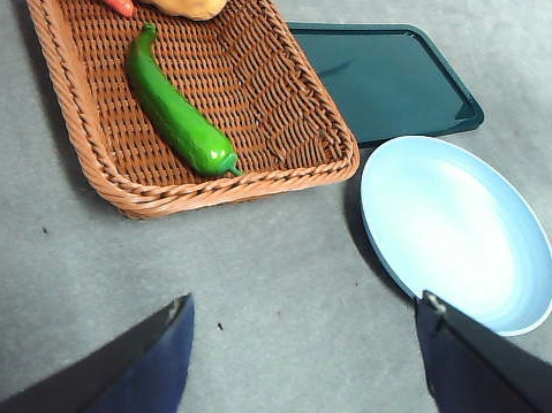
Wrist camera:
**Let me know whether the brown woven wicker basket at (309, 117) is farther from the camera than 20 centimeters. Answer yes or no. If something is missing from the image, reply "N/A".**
yes

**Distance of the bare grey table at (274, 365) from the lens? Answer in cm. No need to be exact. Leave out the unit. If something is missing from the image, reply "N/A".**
33

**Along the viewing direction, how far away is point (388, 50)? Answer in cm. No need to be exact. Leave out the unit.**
60

